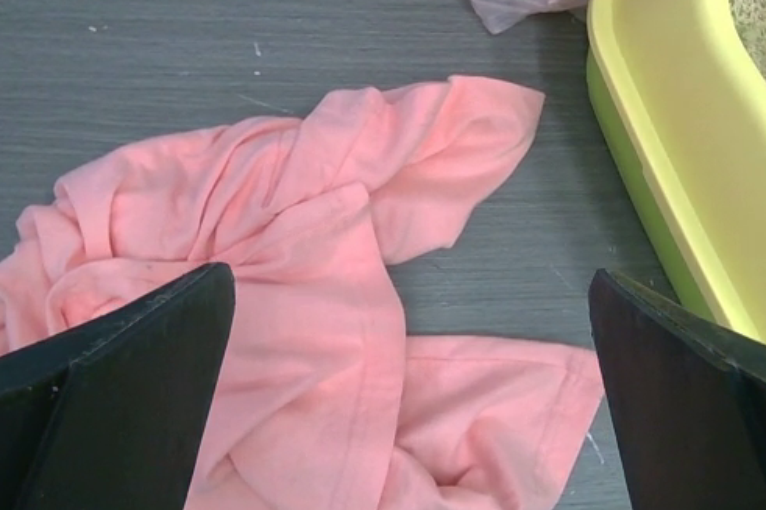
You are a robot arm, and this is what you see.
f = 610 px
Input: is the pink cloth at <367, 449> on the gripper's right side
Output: Nope.
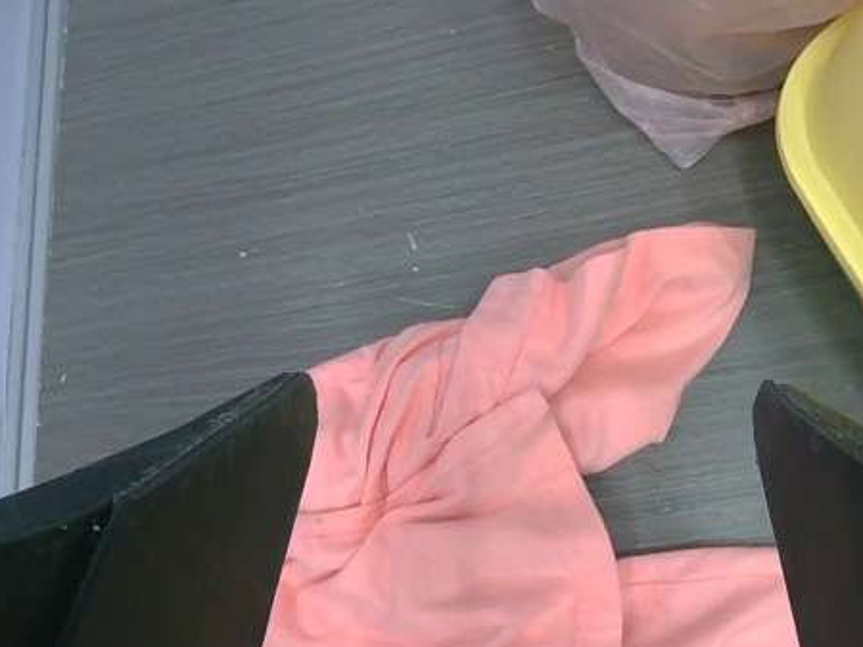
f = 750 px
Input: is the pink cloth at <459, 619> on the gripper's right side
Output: Nope.
